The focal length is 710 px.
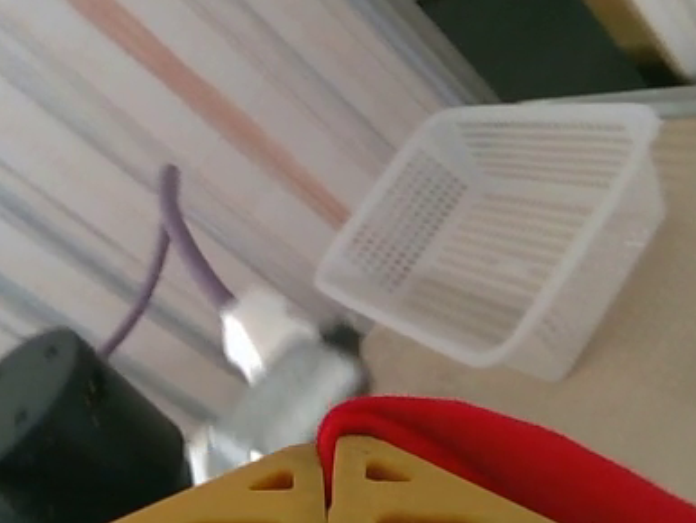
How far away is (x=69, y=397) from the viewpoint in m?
0.219

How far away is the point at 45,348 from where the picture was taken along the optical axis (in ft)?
0.794

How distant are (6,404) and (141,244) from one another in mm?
588

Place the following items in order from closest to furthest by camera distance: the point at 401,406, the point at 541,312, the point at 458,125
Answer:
the point at 401,406, the point at 541,312, the point at 458,125

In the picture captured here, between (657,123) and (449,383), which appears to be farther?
(449,383)

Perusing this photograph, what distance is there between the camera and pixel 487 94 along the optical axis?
0.955m

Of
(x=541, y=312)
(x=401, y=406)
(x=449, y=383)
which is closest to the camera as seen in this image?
(x=401, y=406)

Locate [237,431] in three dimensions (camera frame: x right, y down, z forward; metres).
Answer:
(-0.028, 0.042, 0.177)

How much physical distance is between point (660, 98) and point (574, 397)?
1.152 feet

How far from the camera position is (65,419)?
0.216 m

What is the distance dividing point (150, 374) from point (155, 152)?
0.256 meters

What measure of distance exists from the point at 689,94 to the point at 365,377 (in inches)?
25.99

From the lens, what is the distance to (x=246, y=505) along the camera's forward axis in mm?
73

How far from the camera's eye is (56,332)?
9.70 inches

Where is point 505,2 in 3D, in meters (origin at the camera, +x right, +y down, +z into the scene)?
(0.665, -1.093, 2.953)

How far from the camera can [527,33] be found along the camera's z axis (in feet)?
8.730

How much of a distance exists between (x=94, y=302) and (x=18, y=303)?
0.255ft

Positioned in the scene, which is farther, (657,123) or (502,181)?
(502,181)

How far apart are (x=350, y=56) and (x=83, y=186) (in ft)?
1.192

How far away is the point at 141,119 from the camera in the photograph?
778 mm

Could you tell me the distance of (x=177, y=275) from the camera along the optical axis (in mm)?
823

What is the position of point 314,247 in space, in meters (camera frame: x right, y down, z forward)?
(-0.043, -0.018, 0.902)
